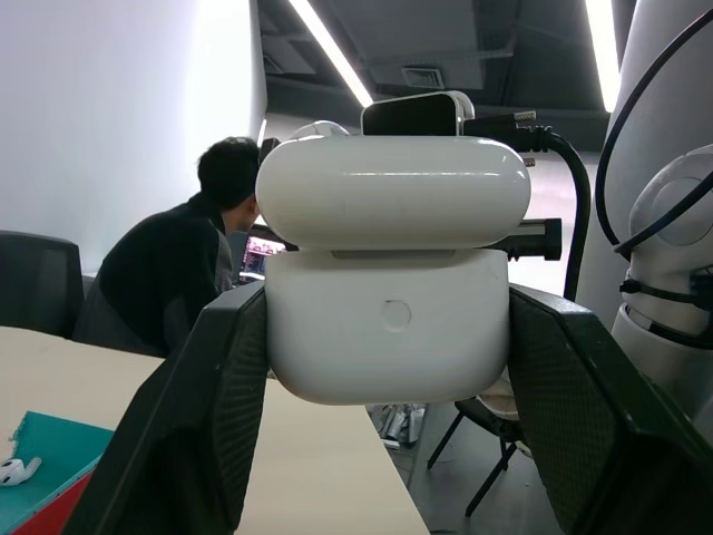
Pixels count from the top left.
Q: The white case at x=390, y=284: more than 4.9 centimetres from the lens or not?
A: yes
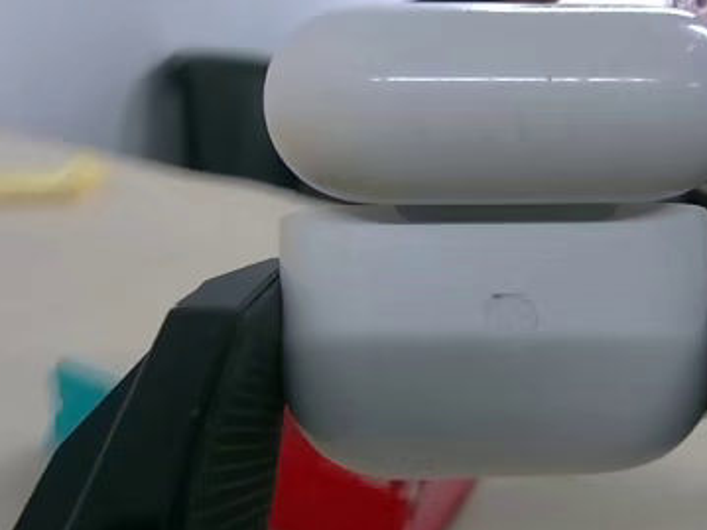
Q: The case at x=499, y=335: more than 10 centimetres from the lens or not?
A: no
